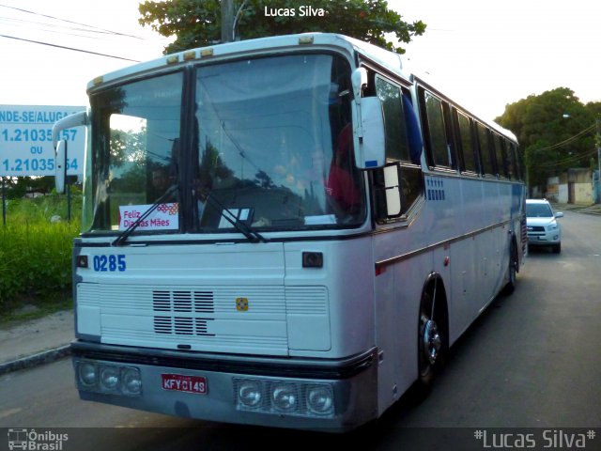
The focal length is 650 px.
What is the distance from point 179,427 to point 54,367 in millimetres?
3243

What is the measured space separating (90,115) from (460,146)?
4550mm

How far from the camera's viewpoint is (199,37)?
15.0m

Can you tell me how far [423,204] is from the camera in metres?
5.83

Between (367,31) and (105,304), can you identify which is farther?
(367,31)

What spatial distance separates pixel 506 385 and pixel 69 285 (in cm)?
796

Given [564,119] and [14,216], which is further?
[564,119]

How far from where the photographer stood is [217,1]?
1515 cm

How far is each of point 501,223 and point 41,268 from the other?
7.91 metres

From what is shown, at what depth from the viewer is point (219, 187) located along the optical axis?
4.61m

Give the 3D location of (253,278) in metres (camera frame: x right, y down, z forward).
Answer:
(-0.32, 0.36, 4.33)

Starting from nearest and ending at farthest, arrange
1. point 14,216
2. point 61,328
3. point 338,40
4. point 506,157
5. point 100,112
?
point 338,40, point 100,112, point 61,328, point 506,157, point 14,216

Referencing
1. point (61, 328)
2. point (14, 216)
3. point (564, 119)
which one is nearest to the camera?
point (61, 328)

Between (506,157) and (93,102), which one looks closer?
(93,102)

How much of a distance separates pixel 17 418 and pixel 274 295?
333cm

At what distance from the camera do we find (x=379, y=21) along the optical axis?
1484 centimetres

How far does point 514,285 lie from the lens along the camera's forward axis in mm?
12812

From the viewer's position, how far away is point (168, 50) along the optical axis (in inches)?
576

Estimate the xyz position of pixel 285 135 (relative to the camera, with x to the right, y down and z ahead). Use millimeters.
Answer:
(-107, -621, 4473)

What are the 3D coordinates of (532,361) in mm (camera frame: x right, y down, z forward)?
(2678, 1564, 7441)

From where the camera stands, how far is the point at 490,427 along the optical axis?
5.36 meters

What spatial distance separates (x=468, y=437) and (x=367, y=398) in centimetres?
138

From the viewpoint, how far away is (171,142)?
4762mm
